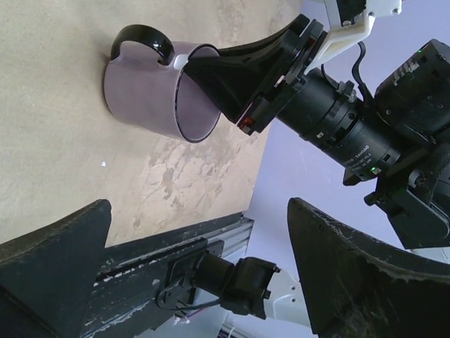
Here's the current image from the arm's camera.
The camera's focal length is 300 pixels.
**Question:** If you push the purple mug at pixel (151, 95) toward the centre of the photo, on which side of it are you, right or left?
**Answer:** left

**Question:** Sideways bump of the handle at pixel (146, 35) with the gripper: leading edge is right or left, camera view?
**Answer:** left

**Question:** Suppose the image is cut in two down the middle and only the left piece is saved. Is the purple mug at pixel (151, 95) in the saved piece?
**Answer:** yes

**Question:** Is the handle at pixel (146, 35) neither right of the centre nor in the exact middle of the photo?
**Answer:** yes

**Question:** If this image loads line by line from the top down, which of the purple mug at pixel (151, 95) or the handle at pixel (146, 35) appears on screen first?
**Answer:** the handle

